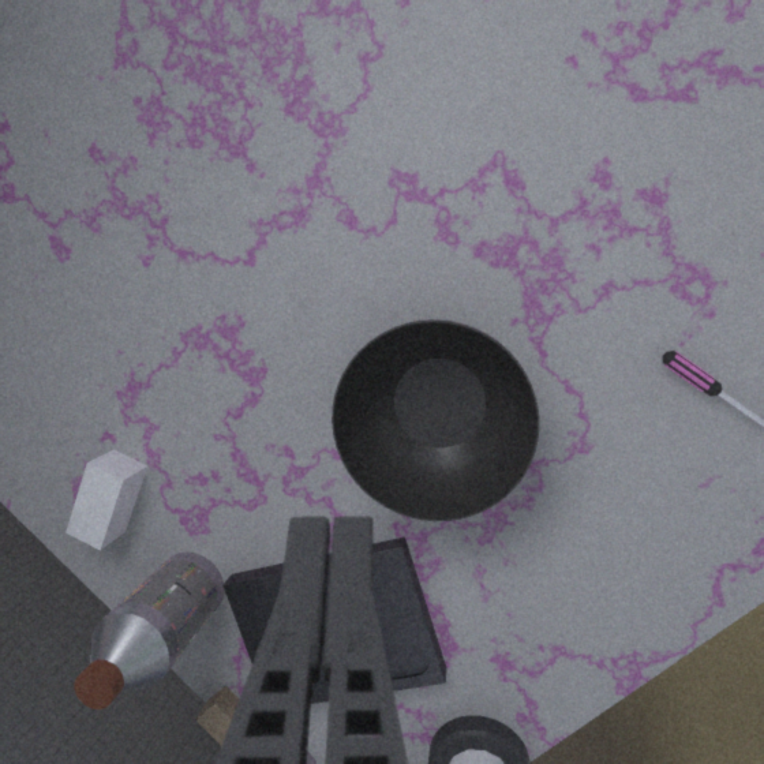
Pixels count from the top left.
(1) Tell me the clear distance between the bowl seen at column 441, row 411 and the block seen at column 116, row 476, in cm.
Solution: 20.2 centimetres
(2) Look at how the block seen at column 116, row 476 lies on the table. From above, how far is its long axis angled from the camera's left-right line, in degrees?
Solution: 67 deg
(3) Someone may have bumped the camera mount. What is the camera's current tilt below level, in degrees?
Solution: 75 deg
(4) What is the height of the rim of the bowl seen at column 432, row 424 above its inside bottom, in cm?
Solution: 6.3 centimetres
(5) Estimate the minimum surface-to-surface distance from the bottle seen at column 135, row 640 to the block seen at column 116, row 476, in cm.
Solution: 4.6 centimetres
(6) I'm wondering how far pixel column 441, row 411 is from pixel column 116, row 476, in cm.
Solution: 27.9 centimetres
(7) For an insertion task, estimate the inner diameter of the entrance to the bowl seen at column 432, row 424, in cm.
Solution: 14.1 centimetres
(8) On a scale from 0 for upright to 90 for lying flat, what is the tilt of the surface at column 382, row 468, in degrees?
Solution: 29 deg
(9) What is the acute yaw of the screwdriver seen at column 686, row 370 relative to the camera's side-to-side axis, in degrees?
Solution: 34 deg
